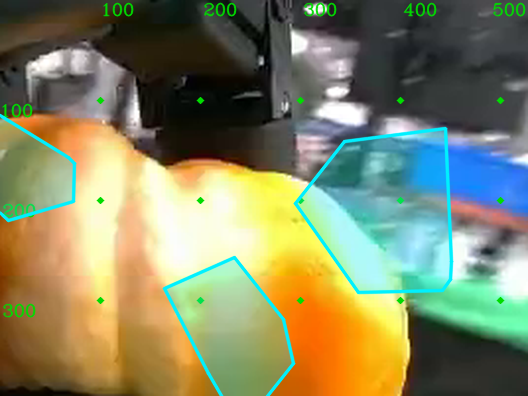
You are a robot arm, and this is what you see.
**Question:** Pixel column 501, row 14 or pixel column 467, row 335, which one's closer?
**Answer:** pixel column 467, row 335

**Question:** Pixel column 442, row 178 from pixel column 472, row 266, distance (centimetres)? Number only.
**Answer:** 13.6

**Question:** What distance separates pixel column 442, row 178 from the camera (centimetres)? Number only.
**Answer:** 111.9

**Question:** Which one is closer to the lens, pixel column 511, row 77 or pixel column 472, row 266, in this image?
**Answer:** pixel column 472, row 266

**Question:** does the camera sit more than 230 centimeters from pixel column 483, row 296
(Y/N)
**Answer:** N.

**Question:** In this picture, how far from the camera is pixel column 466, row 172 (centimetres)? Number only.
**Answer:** 110.1

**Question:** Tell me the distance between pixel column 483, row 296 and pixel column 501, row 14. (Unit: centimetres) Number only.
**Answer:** 164.5

